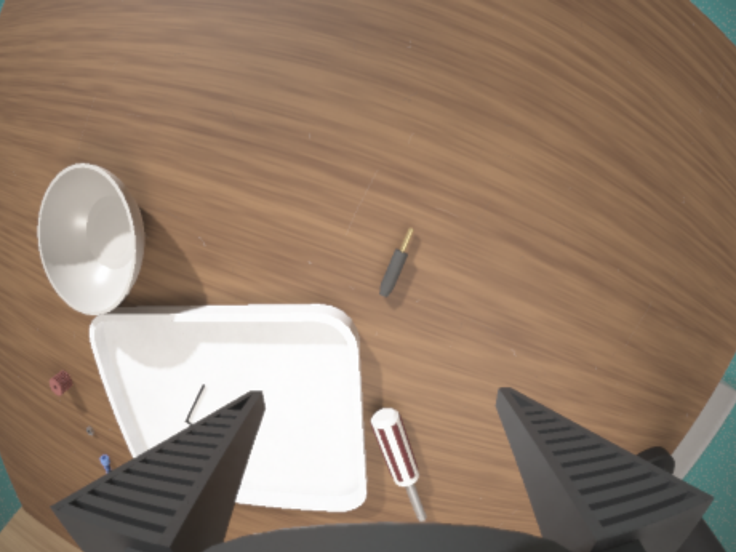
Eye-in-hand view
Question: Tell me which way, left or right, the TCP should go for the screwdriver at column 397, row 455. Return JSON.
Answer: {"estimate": "right"}

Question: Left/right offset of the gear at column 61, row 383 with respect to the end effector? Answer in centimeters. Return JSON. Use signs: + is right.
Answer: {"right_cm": -35.1}

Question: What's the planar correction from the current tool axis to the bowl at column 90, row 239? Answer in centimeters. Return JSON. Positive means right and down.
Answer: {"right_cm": -25.7, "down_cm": -4.2}

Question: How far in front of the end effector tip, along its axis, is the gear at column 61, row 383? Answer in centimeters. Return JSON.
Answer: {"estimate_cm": 14.9}

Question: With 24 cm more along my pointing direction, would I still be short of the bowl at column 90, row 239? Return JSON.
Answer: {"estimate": false}

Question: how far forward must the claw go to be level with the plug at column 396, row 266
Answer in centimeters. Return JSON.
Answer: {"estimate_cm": 14.8}

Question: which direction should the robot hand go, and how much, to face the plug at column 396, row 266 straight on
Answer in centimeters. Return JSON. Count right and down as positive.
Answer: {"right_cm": 1.2, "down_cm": -1.0}

